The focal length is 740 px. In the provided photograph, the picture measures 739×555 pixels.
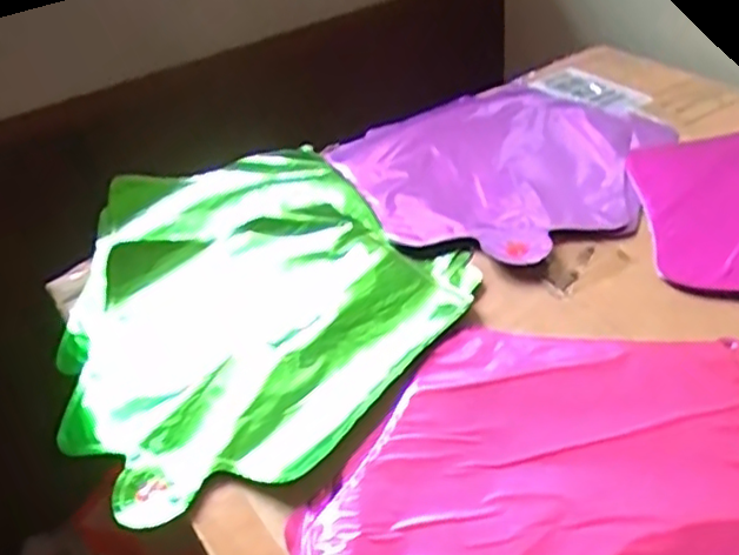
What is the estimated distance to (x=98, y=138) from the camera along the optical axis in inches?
29.99

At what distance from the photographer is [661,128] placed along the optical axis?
62.9cm

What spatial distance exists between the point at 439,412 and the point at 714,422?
0.445ft

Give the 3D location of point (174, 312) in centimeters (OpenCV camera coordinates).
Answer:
(-12.9, 2.3, 49.3)

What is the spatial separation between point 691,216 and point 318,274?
26.1 cm

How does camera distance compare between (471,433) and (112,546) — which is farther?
(112,546)

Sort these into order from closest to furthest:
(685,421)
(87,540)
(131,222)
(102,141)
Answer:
(685,421), (131,222), (102,141), (87,540)

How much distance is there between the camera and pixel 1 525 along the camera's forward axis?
92.8cm

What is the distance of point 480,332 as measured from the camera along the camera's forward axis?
1.430 feet

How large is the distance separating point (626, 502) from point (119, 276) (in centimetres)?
35.0

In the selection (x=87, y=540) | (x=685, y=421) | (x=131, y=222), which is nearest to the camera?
(x=685, y=421)

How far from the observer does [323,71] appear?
118.6 centimetres

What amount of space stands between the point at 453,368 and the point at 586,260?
0.138 m

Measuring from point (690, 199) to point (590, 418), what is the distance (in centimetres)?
23.6

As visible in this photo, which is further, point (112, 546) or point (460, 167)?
point (112, 546)

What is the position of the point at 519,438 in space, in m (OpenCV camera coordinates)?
(0.074, 0.080, 0.369)

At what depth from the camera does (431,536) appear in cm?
33.2

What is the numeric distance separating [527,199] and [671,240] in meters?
0.102

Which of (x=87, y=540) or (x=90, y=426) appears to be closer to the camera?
(x=90, y=426)

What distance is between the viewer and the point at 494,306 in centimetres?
45.7

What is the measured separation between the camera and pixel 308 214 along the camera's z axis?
561mm

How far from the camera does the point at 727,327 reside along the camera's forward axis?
423 millimetres

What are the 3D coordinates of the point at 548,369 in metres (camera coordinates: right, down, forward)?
(0.098, 0.050, 0.405)
